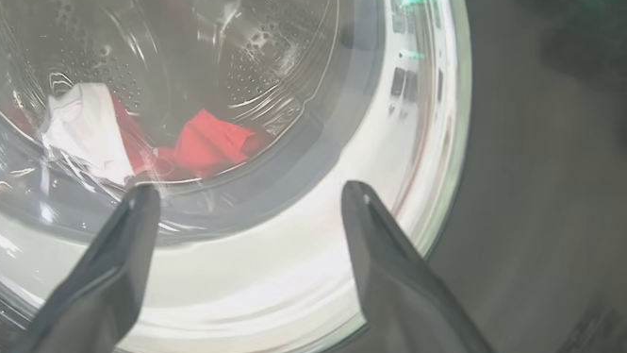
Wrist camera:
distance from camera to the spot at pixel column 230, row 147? 388 mm
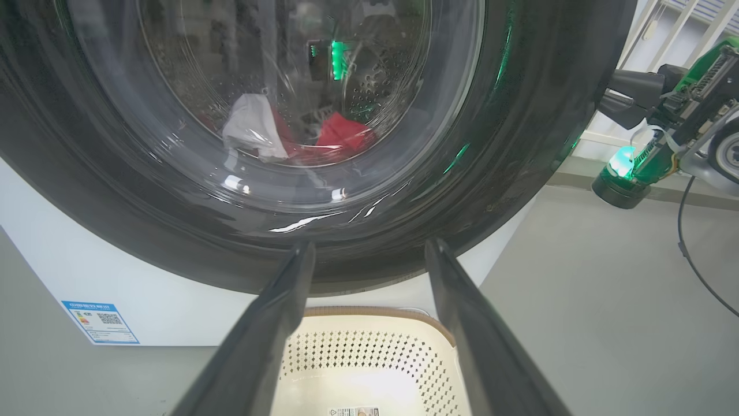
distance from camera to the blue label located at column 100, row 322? 399 mm
